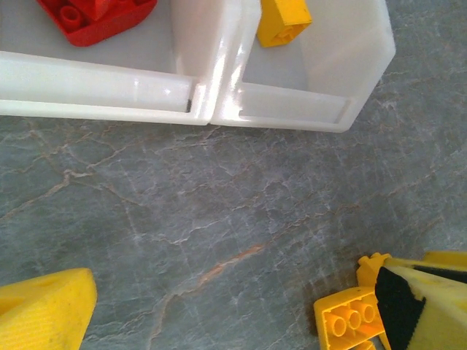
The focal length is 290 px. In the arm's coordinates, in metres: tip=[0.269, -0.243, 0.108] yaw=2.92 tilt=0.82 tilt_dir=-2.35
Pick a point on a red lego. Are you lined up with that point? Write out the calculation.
Red lego: at (83, 30)
Where the gripper would land if it went straight down: (158, 262)
Offset right in the picture ≈ -0.054 m
Offset up in the picture ≈ 0.127 m
Picture right, in the arm's axes = (cos(yaw), sin(yaw)) = (cos(2.92), sin(2.92)) = (-0.976, 0.220)
Picture up, in the arm's axes = (-sin(yaw), cos(yaw)) = (-0.220, -0.976)
Move = offset right × picture right + offset up × picture up = -0.054 × (-0.976, 0.220) + 0.127 × (-0.220, -0.976) = (0.025, -0.136) m
Goal = tip + move = (0.269, -0.243) + (0.025, -0.136) = (0.294, -0.379) m
Distance to move = √(0.025² + (-0.136)²) = 0.138 m
Lined up (within 0.02 m)? 0.138 ≥ 0.02, so no
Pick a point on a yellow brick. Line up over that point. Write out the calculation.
Yellow brick: at (286, 17)
Where the gripper would land if it went straight down: (158, 262)
Offset right in the picture ≈ 0.079 m
Offset up in the picture ≈ 0.177 m
Picture right, in the arm's axes = (cos(yaw), sin(yaw)) = (cos(2.92), sin(2.92)) = (-0.976, 0.220)
Picture up, in the arm's axes = (-sin(yaw), cos(yaw)) = (-0.220, -0.976)
Move = offset right × picture right + offset up × picture up = 0.079 × (-0.976, 0.220) + 0.177 × (-0.220, -0.976) = (-0.116, -0.155) m
Goal = tip + move = (0.269, -0.243) + (-0.116, -0.155) = (0.153, -0.398) m
Distance to move = √((-0.116)² + (-0.155)²) = 0.194 m
Lined up already (within 0.02 m)? 0.194 ≥ 0.02, so no
